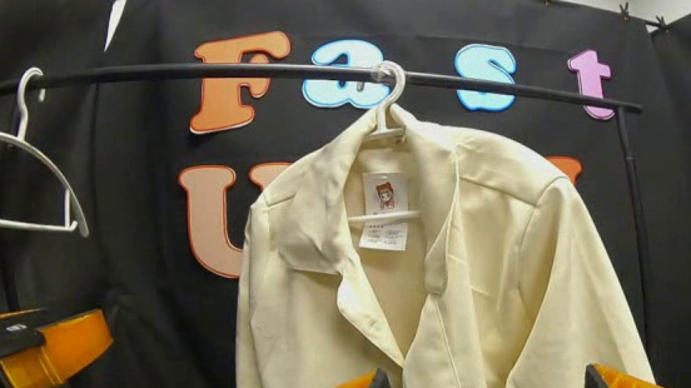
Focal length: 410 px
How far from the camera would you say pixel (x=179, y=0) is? 111.2 cm
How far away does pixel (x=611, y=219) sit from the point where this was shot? 108.1 cm
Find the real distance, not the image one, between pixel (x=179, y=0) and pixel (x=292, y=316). 120.8 cm
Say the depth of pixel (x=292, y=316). 44.2 cm
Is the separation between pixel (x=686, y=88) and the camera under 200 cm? yes
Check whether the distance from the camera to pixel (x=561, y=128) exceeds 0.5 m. yes
